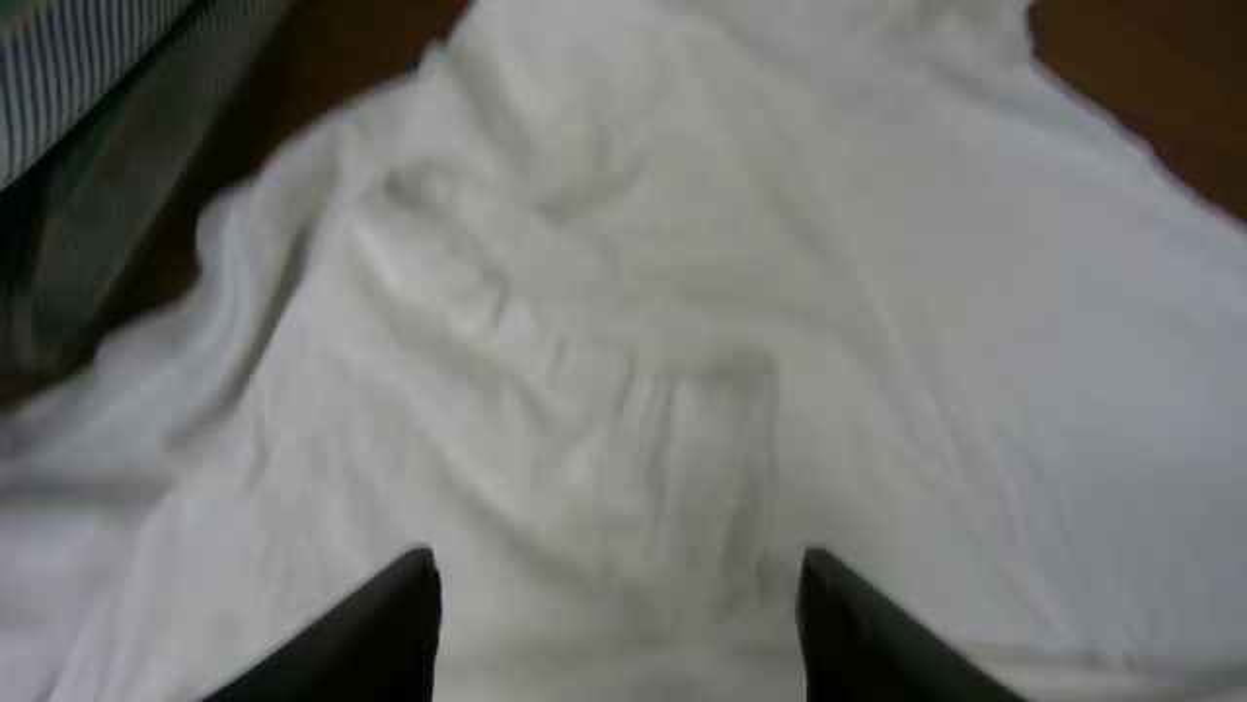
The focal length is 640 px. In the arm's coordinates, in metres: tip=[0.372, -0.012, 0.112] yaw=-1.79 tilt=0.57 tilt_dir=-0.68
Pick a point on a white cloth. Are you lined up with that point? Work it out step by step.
White cloth: at (716, 289)
Spot straight below the gripper: (519, 468)
Error right in the picture ≈ 0.074 m
Error up in the picture ≈ 0.066 m
Picture right, in the arm's axes = (cos(yaw), sin(yaw)) = (cos(-1.79), sin(-1.79)) = (-0.217, -0.976)
Picture up, in the arm's axes = (-sin(yaw), cos(yaw)) = (0.976, -0.217)
Move = error right * picture right + error up * picture up = 0.074 * (-0.217, -0.976) + 0.066 * (0.976, -0.217) = (0.048, -0.087) m
New position = tip + move = (0.372, -0.012) + (0.048, -0.087) = (0.420, -0.099) m
Length of the move = sqrt(0.048^2 + (-0.087)^2) = 0.099 m
Lined up (within 0.02 m)? 0.099 >= 0.02, so no
